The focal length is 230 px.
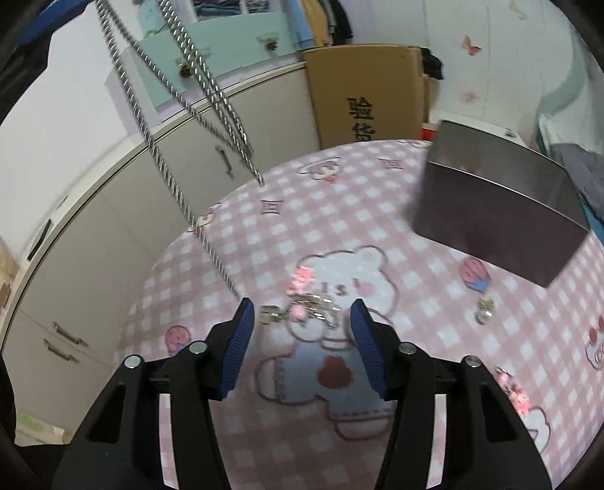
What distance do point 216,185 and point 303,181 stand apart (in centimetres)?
50.9

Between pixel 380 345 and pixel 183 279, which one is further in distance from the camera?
pixel 183 279

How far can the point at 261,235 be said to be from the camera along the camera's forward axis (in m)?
0.208

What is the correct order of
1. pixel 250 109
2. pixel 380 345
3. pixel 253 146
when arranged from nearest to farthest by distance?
pixel 380 345 < pixel 250 109 < pixel 253 146

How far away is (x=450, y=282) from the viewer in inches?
5.47

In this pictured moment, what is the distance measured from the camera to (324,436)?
3.79 inches

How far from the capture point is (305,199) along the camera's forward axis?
0.750 feet

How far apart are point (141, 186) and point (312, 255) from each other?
52.2 centimetres

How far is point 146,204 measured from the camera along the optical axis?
1.629ft

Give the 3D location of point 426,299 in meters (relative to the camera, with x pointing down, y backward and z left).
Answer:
(0.036, -0.137, -0.084)

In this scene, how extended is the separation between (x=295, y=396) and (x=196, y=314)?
0.099 m

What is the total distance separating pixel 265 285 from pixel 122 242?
1.696 ft

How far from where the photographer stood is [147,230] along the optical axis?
518mm

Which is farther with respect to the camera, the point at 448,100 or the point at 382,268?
the point at 448,100

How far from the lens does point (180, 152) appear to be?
1.735 ft

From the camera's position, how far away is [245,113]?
655mm

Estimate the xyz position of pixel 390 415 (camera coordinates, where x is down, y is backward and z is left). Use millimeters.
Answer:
(94, -97, -50)

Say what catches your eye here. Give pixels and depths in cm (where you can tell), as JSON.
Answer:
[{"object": "metal box", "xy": [501, 210]}, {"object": "pink checked table", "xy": [378, 233], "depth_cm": 18.2}]
